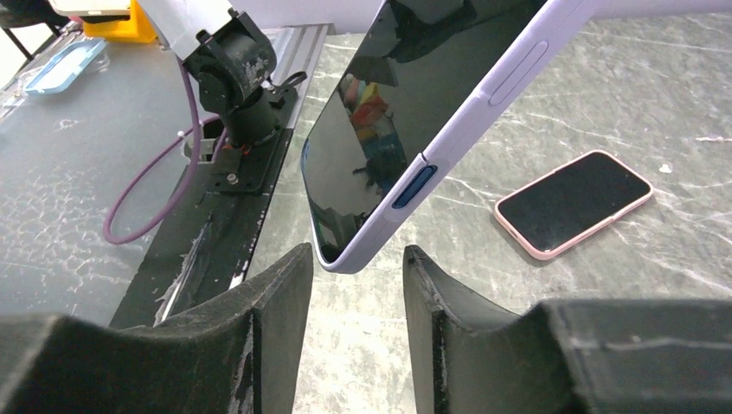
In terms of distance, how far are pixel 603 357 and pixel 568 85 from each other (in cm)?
55.7

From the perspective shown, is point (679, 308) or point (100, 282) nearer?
point (679, 308)

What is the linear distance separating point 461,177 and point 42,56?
0.803m

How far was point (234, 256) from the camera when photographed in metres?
0.395

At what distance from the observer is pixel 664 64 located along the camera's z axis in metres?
0.497

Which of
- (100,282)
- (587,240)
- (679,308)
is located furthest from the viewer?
(100,282)

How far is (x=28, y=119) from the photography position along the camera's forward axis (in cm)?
60.8

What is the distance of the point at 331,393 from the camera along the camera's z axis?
30.2cm

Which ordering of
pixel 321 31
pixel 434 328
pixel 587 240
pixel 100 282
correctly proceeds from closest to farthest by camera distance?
pixel 434 328
pixel 587 240
pixel 100 282
pixel 321 31

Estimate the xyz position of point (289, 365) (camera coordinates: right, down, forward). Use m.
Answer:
(-0.022, 0.045, 0.107)

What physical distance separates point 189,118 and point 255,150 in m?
0.149

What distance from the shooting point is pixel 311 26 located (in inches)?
26.60

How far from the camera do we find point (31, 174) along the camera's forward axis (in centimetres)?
52.1

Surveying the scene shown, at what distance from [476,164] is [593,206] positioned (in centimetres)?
12.8

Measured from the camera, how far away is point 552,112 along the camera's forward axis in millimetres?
467

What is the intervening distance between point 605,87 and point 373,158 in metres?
0.496

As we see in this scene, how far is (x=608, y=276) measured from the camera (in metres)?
0.330

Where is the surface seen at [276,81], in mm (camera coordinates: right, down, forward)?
(-138, -193, 578)

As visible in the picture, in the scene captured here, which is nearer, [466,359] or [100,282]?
[466,359]

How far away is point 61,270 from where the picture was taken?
0.411 metres

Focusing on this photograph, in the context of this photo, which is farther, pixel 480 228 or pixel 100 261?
pixel 100 261

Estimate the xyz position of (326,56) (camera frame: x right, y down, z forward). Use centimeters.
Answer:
(-6.4, -24.7, 61.5)

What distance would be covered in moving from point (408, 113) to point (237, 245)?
1.095ft
